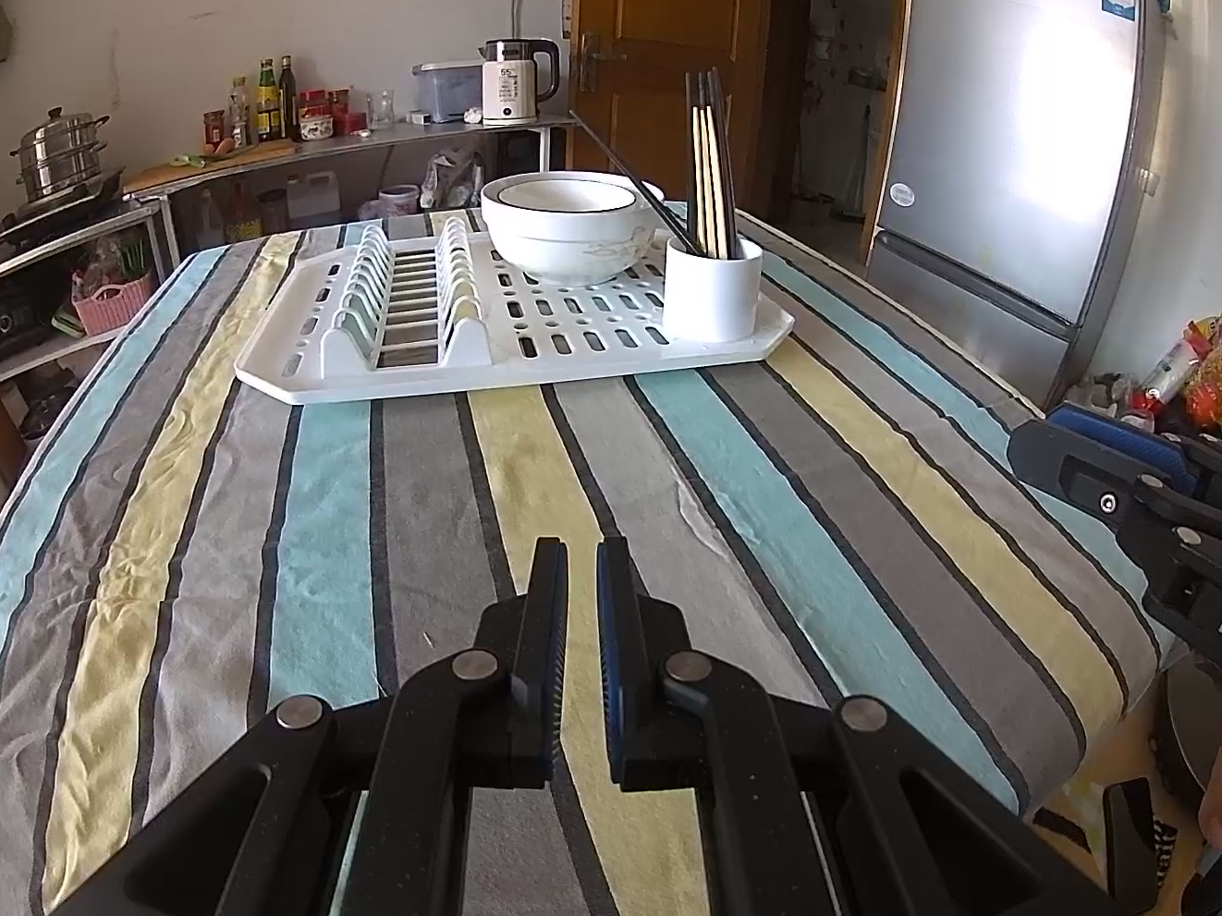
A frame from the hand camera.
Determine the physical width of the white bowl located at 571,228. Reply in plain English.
I'd put it at 5.3 inches.

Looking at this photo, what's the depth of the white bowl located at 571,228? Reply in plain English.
Approximately 16.0 inches.

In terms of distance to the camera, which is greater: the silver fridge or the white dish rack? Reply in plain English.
The silver fridge, I'd say.

